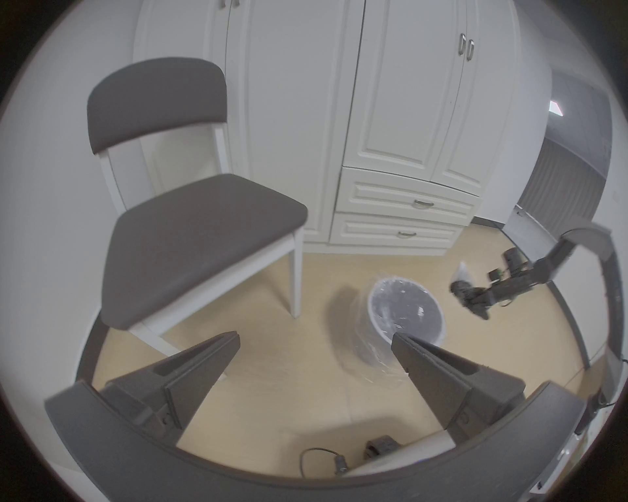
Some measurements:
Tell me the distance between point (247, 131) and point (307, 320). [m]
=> 0.693 meters
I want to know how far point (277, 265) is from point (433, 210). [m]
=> 0.788 meters
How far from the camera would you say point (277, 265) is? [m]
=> 0.796 meters
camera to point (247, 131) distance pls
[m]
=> 0.465 meters
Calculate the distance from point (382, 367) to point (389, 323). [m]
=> 0.185 meters
